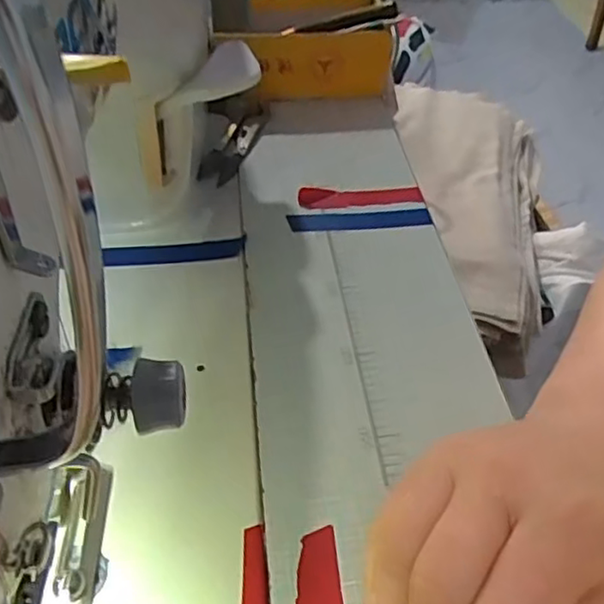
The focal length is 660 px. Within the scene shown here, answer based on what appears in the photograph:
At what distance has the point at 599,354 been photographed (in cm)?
28.7

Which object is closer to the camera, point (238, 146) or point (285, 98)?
point (238, 146)

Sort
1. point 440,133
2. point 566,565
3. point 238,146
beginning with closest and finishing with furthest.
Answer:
1. point 566,565
2. point 238,146
3. point 440,133

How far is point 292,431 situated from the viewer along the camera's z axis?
300 millimetres

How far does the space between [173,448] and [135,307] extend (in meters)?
0.093

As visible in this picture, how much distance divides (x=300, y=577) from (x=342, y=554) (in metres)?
0.019

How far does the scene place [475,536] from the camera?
0.650ft

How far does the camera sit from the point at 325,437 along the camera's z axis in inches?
11.72

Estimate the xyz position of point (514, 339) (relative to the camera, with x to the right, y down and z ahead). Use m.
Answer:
(0.185, 0.032, 0.568)

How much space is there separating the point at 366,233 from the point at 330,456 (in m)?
0.158

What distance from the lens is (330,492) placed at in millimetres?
276

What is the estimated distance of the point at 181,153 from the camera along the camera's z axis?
0.380m

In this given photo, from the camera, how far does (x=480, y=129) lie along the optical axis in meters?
0.814

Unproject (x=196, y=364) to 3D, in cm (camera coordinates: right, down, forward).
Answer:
(-5.3, 3.1, 32.7)

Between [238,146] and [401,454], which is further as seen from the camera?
[238,146]

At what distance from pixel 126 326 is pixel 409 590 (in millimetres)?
201

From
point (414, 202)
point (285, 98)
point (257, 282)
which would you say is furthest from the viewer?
point (285, 98)

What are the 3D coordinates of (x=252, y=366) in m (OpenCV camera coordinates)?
(-0.025, 0.032, 0.326)

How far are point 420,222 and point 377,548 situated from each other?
0.768 feet

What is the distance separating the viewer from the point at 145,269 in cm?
37.7

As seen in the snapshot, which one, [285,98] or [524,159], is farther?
[524,159]

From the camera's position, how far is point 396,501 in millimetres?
231

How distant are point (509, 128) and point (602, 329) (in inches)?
22.78
